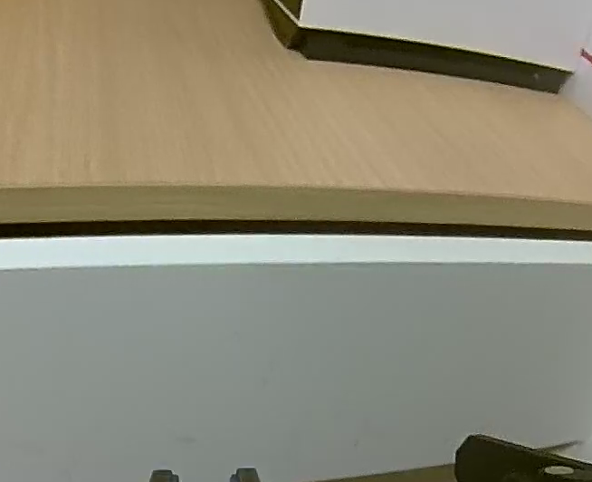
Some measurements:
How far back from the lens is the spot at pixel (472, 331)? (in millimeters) I'd estimate 301 millimeters.
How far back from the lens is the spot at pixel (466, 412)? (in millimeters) I'd estimate 338 millimeters.
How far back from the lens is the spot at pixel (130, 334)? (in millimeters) I'd estimate 250 millimeters.
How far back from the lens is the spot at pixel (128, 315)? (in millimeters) I'd estimate 244 millimeters.
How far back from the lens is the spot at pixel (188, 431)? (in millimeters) I'd estimate 293 millimeters.
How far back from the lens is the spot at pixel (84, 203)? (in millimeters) I'd estimate 239 millimeters.
